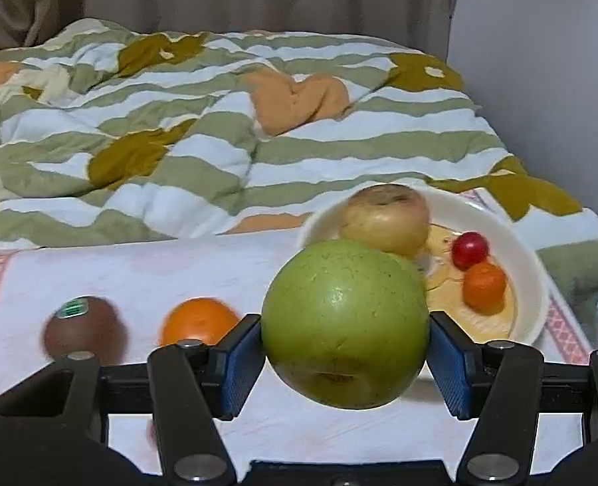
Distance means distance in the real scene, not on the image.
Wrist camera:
Please estimate how far the point at (207, 68) lies from the point at (388, 340).
1.077 m

Depth to the point at (145, 36), please.
1.242 m

Tell me how far into the scene the point at (434, 217) sits, measured from the camera.
0.443 m

